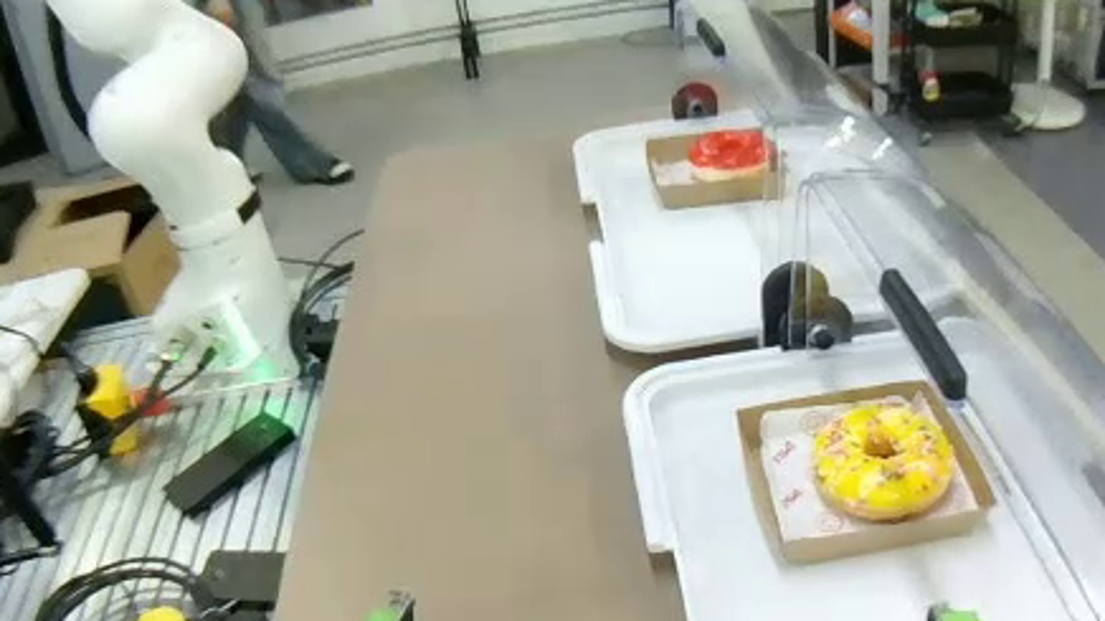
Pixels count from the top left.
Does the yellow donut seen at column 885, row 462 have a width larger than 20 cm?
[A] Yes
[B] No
[B]
